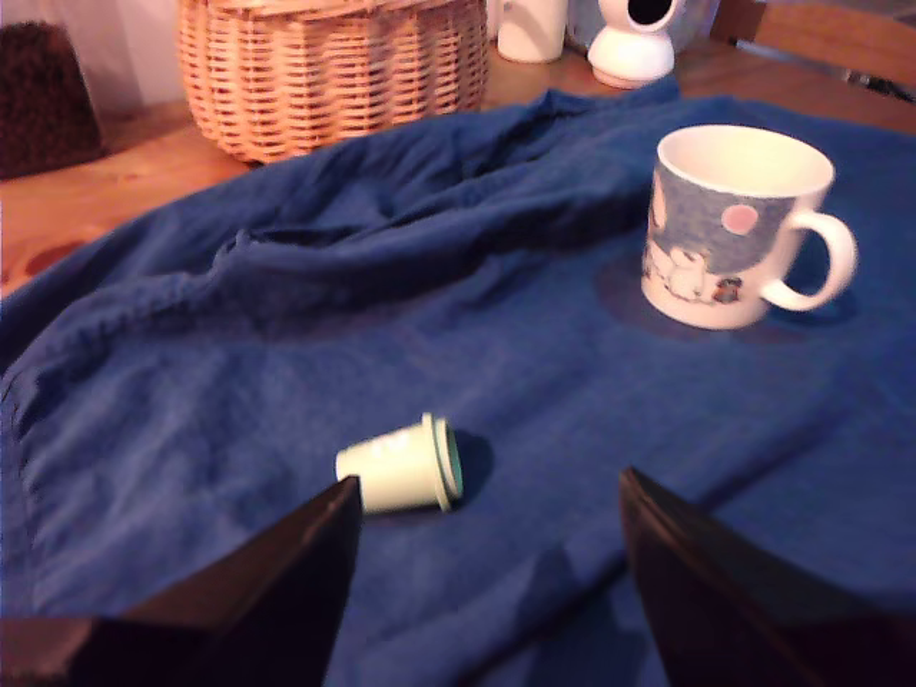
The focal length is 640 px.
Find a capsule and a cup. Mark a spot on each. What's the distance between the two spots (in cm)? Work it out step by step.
Capsule: at (402, 464), depth: about 23.5 cm
Cup: at (730, 221), depth: about 30.0 cm
Difference across the image: about 17.7 cm
Depth difference = 30.0 - 23.5 = 6.5 cm
Distance = sqrt(difference across the image^2 + depth difference^2) = sqrt(17.7^2 + 6.5^2) = 18.9 cm
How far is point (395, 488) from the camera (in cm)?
23.5
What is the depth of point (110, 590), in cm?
21.4
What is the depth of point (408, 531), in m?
0.239
